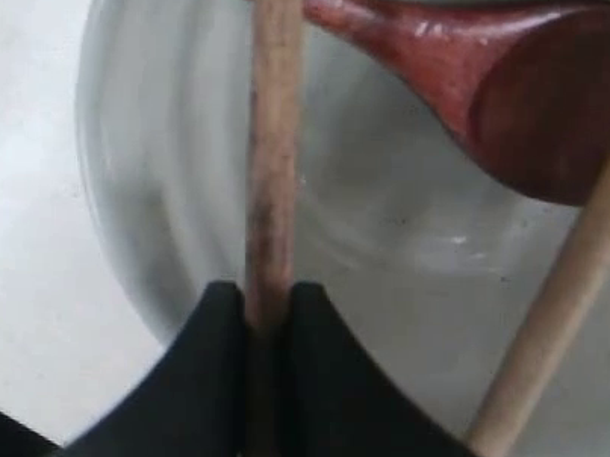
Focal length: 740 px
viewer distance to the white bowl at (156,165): 12.5 cm
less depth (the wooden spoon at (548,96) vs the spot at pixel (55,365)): The wooden spoon at (548,96)
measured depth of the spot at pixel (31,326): 20.3 cm
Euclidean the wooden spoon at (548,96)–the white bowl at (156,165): 6.9 cm
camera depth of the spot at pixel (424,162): 16.3 cm
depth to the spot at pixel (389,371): 15.7 cm
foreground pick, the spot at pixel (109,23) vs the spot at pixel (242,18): The spot at pixel (109,23)
